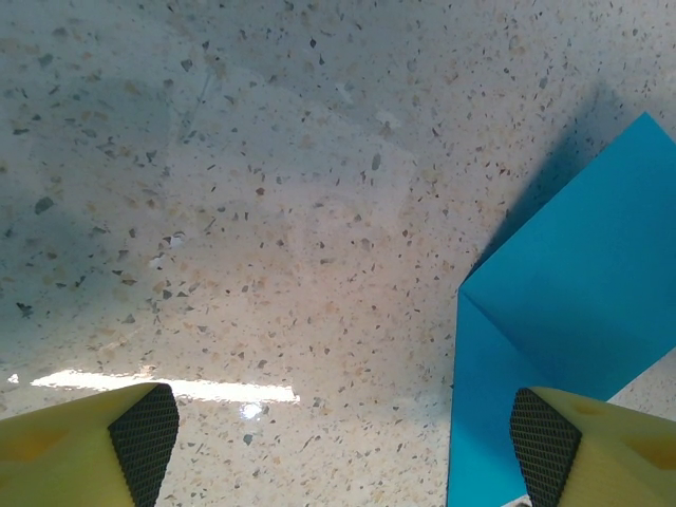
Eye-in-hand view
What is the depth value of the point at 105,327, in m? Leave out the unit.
0.112

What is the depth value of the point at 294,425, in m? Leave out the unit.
0.150

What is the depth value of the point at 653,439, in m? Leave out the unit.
0.068

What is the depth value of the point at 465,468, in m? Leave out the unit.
0.201

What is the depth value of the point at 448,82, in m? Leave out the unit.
0.145

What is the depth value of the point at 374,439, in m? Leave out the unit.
0.172

